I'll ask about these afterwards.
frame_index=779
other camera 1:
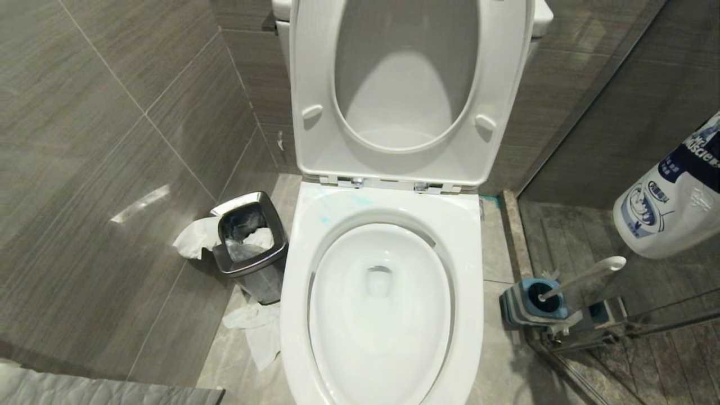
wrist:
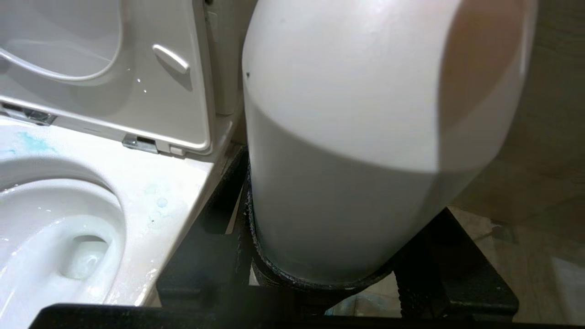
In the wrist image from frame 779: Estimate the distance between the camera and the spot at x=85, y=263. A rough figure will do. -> About 510 millimetres
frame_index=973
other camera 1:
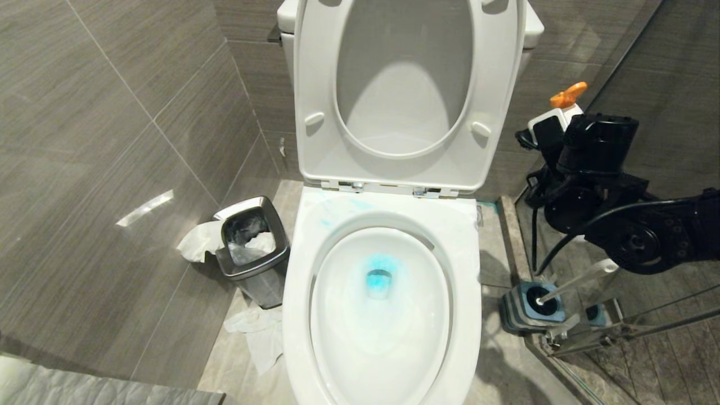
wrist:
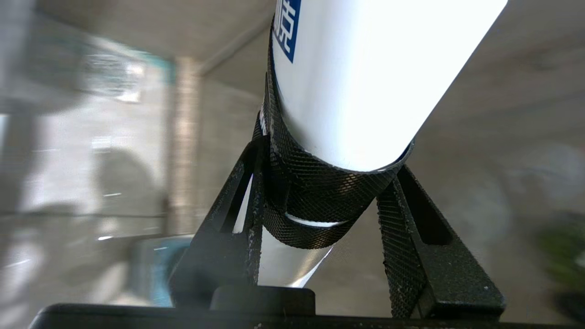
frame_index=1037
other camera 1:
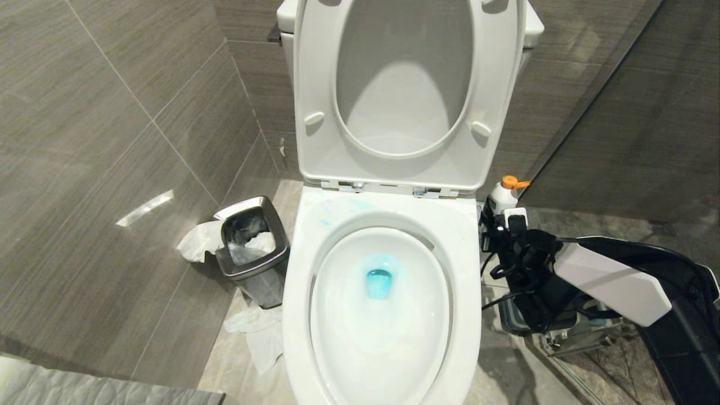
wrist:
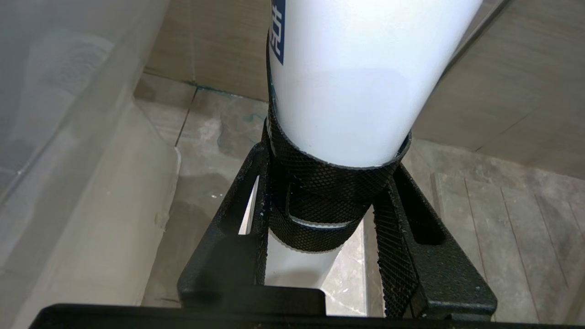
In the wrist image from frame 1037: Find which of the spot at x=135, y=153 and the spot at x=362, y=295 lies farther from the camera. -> The spot at x=362, y=295
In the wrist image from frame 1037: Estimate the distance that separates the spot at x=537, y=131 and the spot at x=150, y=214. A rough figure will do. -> About 722 millimetres
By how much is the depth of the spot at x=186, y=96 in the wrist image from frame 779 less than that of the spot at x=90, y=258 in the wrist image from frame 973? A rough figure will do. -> 173 millimetres
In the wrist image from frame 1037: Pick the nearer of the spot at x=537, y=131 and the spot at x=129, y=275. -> The spot at x=129, y=275
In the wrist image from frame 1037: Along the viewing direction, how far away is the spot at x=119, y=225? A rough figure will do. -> About 291 millimetres
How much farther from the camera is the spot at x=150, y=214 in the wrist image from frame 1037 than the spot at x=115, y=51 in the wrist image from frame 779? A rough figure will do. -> 58 millimetres
